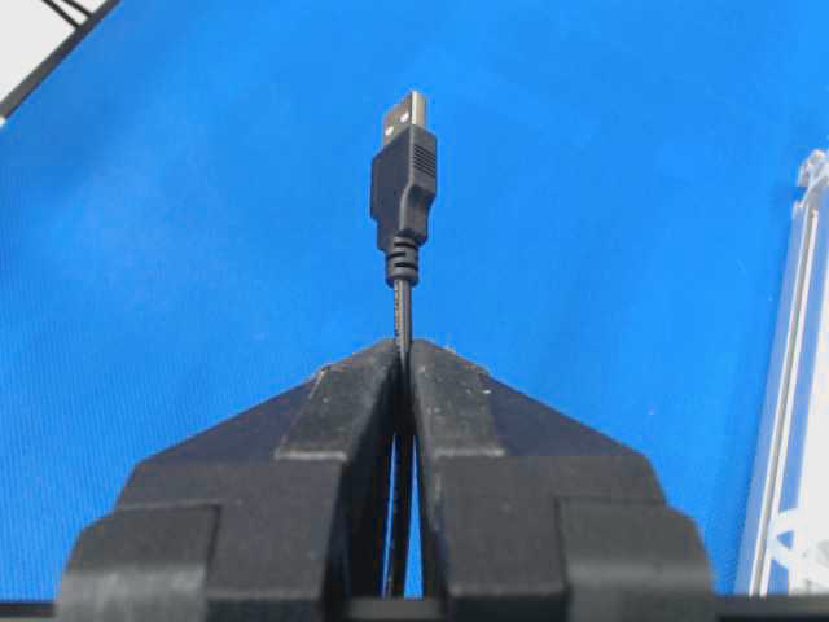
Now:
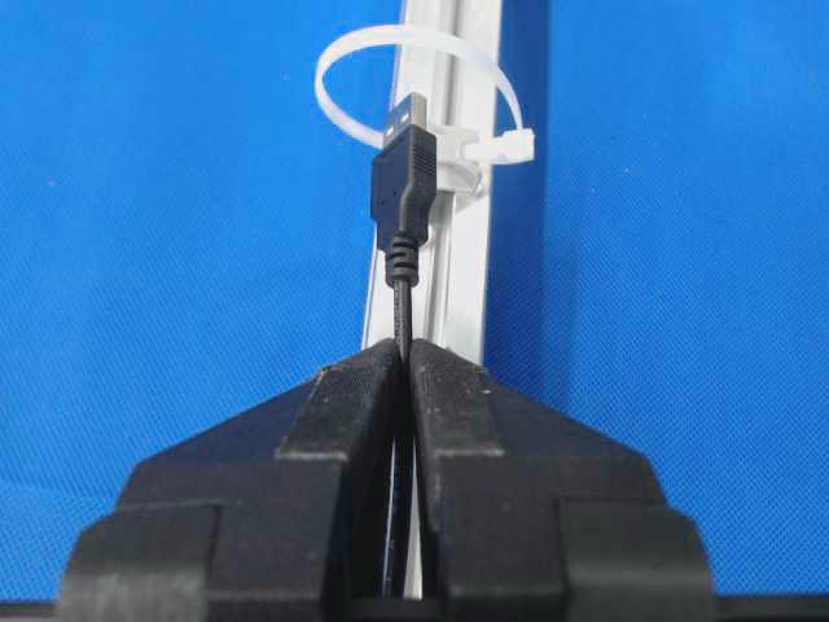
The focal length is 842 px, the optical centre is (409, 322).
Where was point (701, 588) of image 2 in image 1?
on the gripper
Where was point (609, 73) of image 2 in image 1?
out of view
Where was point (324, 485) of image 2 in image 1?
on the gripper
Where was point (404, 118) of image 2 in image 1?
moved
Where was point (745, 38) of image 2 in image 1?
out of view
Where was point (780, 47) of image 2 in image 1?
out of view
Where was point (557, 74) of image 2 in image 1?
out of view
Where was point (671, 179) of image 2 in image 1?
out of view
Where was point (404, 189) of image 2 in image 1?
moved
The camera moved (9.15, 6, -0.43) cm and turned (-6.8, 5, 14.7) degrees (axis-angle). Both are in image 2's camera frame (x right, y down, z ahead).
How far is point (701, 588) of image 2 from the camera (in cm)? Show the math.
Match in image 1: it moves with the camera, so can't triangulate
Depth by eye ≈ 7.7 cm
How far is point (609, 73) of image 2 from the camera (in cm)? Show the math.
Match in image 1: out of view, so can't triangulate
Depth by eye ≈ 28.8 cm
